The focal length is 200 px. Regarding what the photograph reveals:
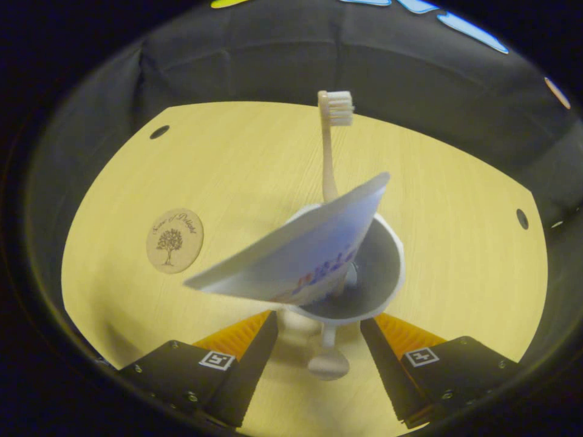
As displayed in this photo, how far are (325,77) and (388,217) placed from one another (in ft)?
1.227

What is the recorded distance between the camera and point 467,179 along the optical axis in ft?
0.791

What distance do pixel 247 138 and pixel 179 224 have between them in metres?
0.189

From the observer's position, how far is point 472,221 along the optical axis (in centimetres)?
20.2

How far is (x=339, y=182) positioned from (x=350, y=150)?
80 millimetres

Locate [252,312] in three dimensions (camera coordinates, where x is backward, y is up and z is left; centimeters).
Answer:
(-17.5, -10.7, 4.3)

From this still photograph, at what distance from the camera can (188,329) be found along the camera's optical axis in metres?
0.163

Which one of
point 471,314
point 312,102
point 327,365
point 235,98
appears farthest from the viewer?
point 235,98

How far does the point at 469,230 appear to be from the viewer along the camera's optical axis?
0.196 meters

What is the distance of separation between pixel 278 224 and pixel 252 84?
0.450 m

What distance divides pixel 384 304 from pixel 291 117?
0.365m

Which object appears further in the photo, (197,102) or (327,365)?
(197,102)

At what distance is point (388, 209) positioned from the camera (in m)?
0.222

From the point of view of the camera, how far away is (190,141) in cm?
30.3

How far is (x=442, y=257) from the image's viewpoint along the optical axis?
18.5cm

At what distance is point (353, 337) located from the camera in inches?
6.12

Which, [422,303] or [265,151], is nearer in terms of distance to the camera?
[422,303]

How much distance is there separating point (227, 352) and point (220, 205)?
19.2cm

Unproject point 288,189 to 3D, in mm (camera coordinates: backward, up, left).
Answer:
(-242, 42, 5)

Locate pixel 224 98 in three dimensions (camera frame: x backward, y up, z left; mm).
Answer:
(-447, 403, 216)

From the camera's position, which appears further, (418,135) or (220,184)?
(418,135)

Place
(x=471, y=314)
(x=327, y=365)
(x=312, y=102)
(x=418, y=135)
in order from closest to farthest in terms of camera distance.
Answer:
(x=327, y=365), (x=471, y=314), (x=418, y=135), (x=312, y=102)

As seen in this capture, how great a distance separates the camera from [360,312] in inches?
3.61
